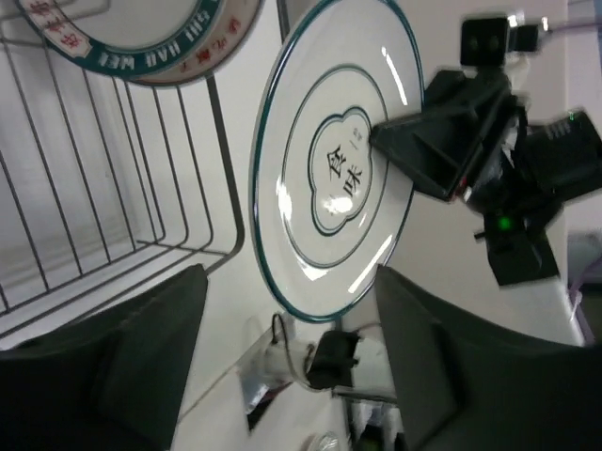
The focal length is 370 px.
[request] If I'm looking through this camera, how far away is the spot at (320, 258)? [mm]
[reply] 198 millimeters
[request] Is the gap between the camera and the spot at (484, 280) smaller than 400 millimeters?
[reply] No
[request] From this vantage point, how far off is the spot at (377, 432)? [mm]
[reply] 1304 millimeters
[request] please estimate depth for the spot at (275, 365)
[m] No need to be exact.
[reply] 0.61 meters
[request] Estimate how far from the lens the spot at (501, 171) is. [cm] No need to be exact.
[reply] 31 centimeters
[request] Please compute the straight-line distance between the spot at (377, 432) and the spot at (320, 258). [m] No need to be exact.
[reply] 1.34 meters
